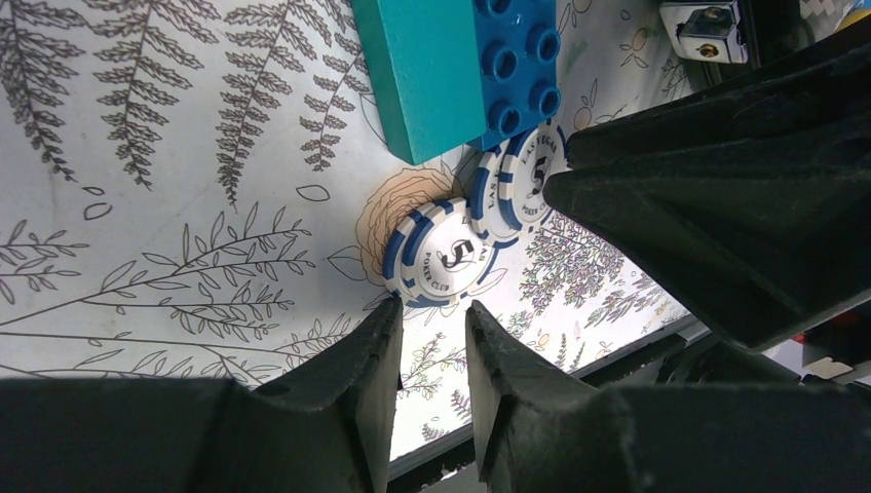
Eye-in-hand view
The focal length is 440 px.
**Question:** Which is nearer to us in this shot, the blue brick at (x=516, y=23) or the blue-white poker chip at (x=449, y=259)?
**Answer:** blue brick

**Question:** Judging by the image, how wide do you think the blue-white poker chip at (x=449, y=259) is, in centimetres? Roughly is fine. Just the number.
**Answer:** 3

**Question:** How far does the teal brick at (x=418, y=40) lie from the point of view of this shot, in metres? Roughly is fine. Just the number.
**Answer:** 0.10

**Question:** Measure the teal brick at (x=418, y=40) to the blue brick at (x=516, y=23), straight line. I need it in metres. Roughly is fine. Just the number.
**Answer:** 0.03

